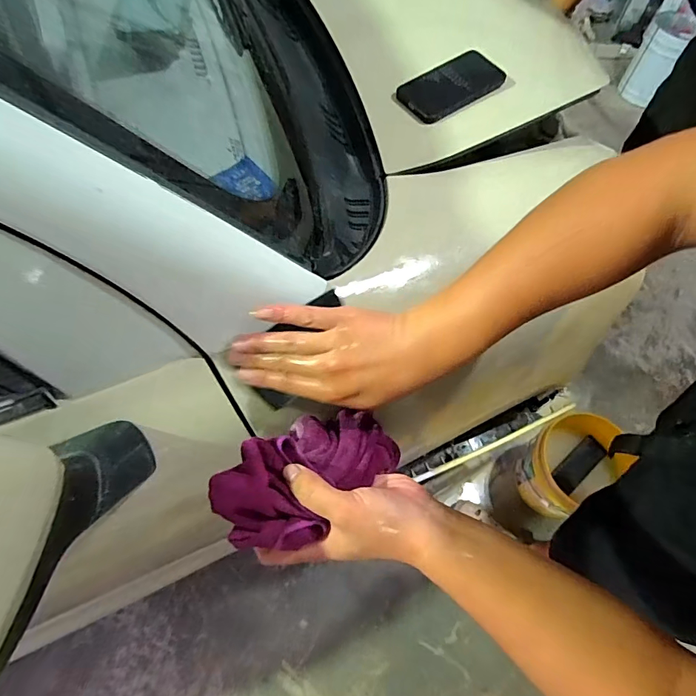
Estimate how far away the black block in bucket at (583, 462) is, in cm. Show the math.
Opposite edges: (599, 442), (558, 486)
True size across the view ~ 16.7 cm
Apparent size = sqrt((599 - 558)**2 + (486 - 442)**2) = 60 px
Focal length ~ 430 px
Distance = focal length * true size / apparent size = 430 * 16.7 / 60 = 119.7 cm
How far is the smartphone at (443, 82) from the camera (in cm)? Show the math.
Opposite edges: (406, 110), (493, 64)
True size across the view ~ 14.2 cm
Apparent size = sqrt((493 - 406)**2 + (110 - 64)**2) = 98 px
Distance = focal length * true size / apparent size = 430 * 14.2 / 98 = 62.3 cm
